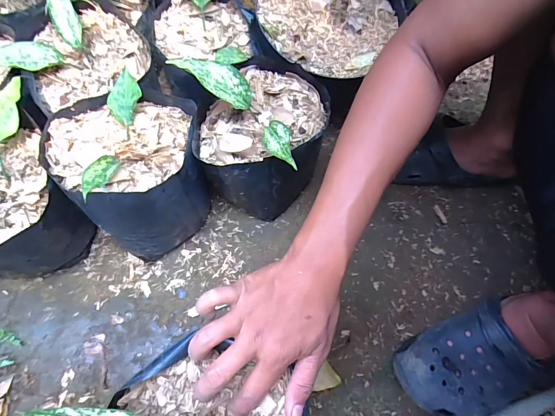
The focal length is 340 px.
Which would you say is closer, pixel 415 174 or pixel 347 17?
pixel 347 17

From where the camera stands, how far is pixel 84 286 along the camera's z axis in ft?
1.550

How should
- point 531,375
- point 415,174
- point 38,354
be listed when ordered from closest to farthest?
point 531,375 < point 38,354 < point 415,174

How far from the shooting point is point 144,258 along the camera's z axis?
47.2 centimetres

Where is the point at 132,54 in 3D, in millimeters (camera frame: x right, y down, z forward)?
(-191, -202, 448)

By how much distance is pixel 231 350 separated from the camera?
0.292 metres

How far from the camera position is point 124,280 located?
47.6 centimetres

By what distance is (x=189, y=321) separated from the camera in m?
0.468

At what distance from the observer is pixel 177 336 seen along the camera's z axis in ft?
1.503

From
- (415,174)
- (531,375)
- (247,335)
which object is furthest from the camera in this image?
(415,174)

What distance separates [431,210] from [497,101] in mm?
183

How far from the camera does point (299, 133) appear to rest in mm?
412

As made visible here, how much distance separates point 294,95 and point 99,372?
434mm

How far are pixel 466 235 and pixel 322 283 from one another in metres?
0.342

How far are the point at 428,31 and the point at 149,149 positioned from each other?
31.3 cm

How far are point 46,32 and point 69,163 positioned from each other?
0.205 metres

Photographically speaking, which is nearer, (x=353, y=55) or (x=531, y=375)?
(x=531, y=375)

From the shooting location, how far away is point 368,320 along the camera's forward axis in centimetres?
47.6

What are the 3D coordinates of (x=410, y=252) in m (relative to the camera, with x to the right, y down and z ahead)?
(0.203, 0.067, 0.517)

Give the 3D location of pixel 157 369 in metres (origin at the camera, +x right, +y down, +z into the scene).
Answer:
(-0.106, 0.142, 0.298)

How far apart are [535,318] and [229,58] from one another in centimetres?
52.1

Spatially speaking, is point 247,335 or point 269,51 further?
point 269,51

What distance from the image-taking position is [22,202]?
0.383 m
